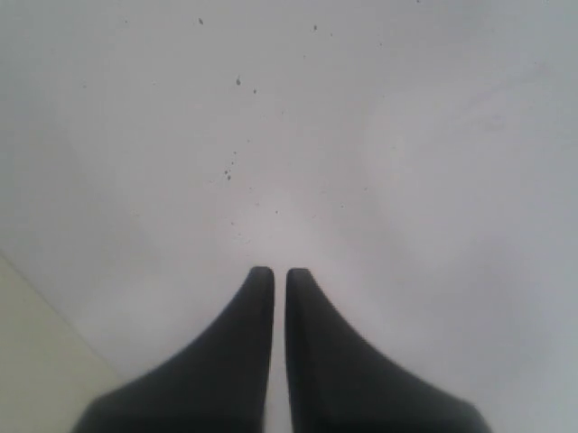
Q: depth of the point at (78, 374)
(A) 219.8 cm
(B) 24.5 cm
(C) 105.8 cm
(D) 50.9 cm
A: (D) 50.9 cm
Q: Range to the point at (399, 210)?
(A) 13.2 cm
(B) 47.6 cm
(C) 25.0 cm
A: (B) 47.6 cm
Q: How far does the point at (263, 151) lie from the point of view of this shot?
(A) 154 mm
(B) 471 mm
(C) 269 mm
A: (B) 471 mm
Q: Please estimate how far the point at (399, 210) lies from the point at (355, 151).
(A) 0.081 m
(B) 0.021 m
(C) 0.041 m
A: (A) 0.081 m
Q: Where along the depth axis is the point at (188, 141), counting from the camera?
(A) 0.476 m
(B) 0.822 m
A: (A) 0.476 m
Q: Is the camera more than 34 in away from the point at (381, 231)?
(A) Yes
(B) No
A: (B) No
